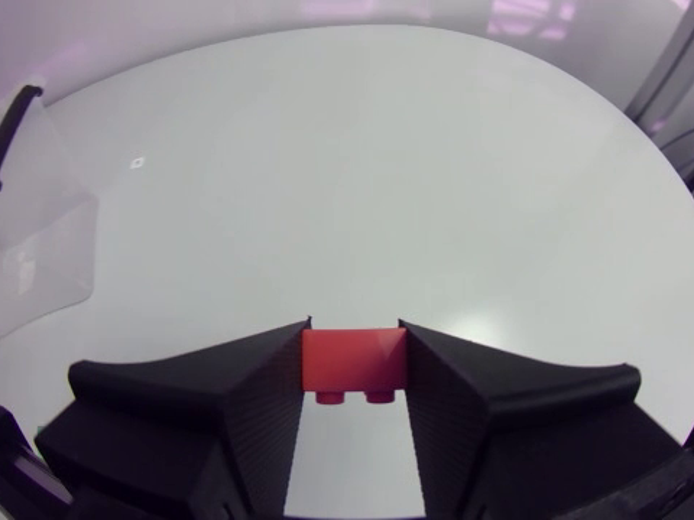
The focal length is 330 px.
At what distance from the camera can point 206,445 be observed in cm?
3.8

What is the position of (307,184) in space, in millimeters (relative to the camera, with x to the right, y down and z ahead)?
(-38, -72, 305)

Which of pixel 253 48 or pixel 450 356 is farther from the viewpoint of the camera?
pixel 253 48

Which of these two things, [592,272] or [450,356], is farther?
[592,272]

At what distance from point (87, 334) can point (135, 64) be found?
500 mm

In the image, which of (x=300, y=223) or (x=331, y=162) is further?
(x=331, y=162)

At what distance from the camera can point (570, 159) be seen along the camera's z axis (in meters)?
0.32

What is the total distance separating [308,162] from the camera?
1.035ft

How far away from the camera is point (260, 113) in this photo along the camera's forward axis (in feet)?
1.15

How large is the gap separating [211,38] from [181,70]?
0.307 ft

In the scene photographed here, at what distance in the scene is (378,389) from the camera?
94 millimetres

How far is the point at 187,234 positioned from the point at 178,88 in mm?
261

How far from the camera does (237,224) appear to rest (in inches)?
11.39

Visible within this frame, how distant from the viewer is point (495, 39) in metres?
0.47

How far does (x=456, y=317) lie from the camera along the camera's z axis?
250 millimetres

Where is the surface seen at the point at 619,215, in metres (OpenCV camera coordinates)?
(0.317, -0.047, 0.284)

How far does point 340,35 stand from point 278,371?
1.677ft
